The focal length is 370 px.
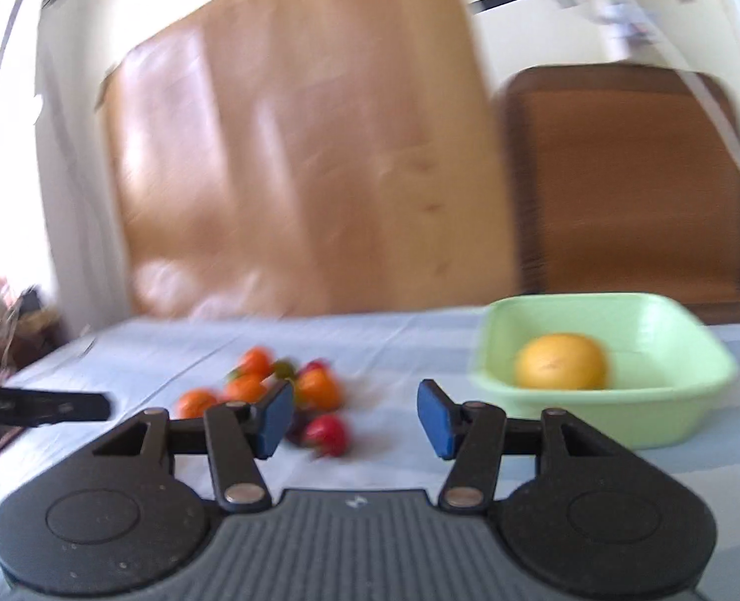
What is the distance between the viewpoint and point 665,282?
36.9 cm

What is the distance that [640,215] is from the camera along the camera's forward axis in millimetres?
360

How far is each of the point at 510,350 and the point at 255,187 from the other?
0.440m

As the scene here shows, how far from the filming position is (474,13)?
1.175 ft

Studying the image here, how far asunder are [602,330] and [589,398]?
167mm

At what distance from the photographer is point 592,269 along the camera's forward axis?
404 millimetres

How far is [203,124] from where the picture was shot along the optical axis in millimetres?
531

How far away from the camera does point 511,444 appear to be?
8.6cm

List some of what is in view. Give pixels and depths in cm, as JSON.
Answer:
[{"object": "single yellow-orange citrus fruit", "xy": [560, 361], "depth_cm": 19.0}]

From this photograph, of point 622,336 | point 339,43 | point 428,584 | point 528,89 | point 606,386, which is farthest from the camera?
point 339,43

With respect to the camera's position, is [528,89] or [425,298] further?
[425,298]

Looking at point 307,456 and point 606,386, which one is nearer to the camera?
point 606,386

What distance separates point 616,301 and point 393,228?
0.300 metres

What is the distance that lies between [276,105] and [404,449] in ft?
1.614

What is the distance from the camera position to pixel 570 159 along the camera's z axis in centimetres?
36.8

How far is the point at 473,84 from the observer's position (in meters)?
0.392

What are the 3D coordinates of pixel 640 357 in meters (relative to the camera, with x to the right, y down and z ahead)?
(0.241, 0.051, 0.263)

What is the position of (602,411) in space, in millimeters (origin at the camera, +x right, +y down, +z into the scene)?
(120, 57, 158)
